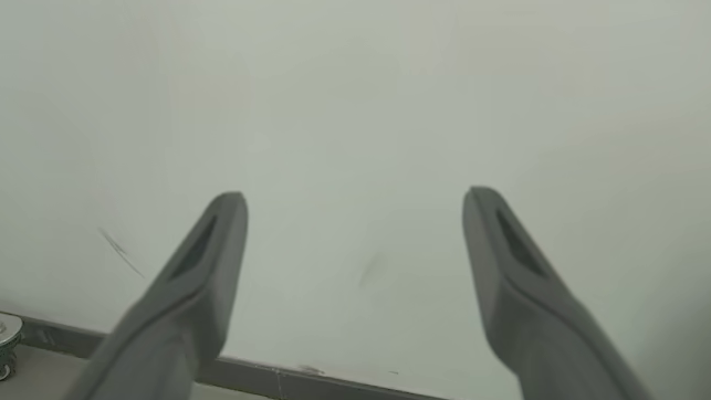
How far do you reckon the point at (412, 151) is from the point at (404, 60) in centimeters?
Approximately 6.9 cm.
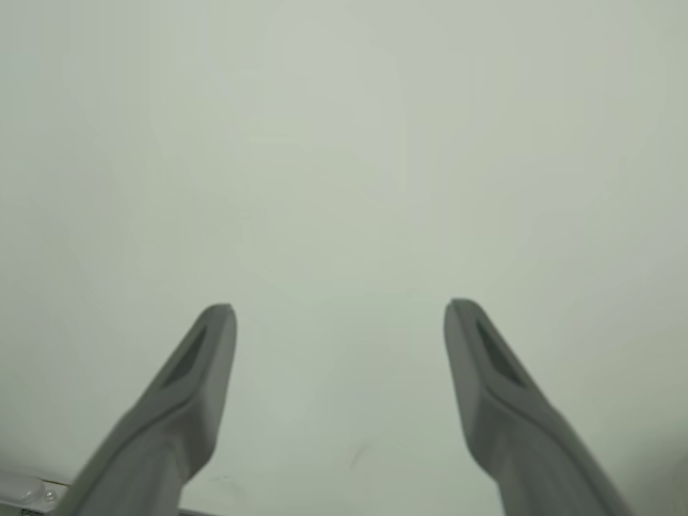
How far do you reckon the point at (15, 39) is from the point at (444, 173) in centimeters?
Approximately 41.4 cm.
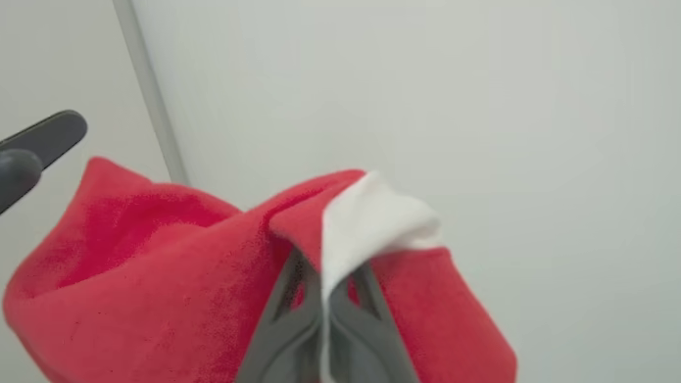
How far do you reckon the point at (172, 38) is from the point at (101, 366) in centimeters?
Approximately 70.5 cm.
